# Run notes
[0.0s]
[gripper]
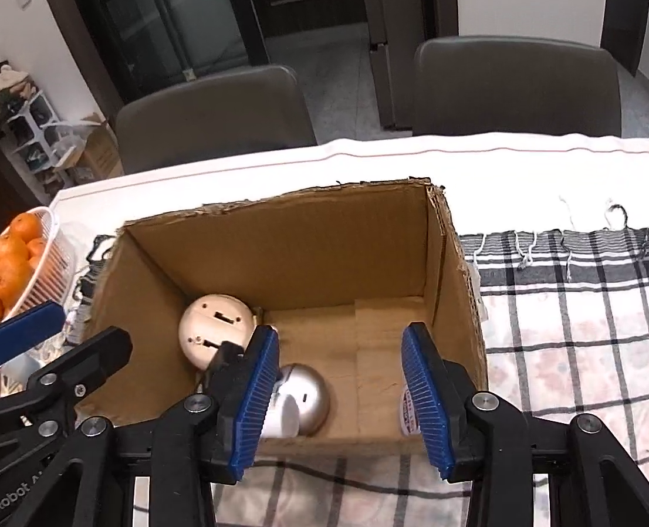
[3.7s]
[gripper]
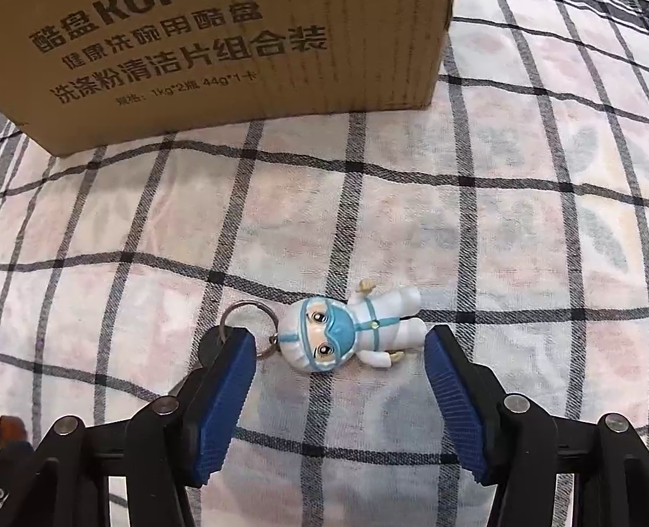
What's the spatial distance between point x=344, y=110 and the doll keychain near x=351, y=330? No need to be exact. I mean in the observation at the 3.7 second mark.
10 cm
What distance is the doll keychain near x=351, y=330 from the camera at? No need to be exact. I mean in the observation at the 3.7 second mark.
12 cm
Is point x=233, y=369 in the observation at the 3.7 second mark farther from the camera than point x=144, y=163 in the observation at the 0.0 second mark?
no
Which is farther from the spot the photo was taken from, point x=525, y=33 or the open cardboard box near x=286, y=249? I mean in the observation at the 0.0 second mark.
point x=525, y=33
